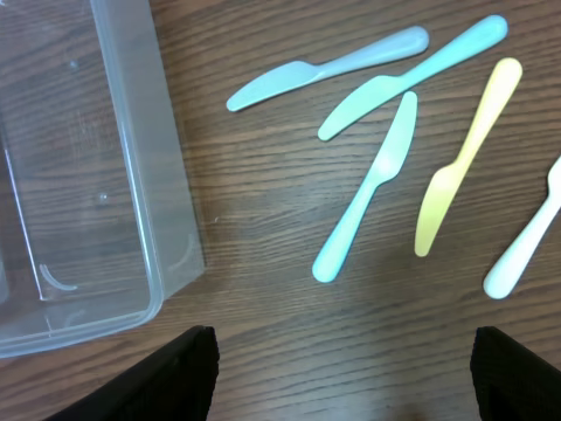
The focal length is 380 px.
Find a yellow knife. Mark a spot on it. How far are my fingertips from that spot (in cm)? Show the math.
Where the fingertips would meet: pixel (337, 348), depth ≈ 9.5 cm
Yellow knife: pixel (449, 176), depth ≈ 30.7 cm
Ahead = object depth - fingertip depth = 30.7 - 9.5 = 21.2 cm
Right of the fingertips ≈ 9.0 cm
Down from the fingertips ≈ -6.1 cm
Total distance = sqrt(ahead^2 + right^2 + down^2) = sqrt(21.2^2 + 9.0^2 + (-6.1)^2) = 23.8 cm
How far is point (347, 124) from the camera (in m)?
0.32
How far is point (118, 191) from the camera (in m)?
0.34
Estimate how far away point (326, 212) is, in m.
0.32
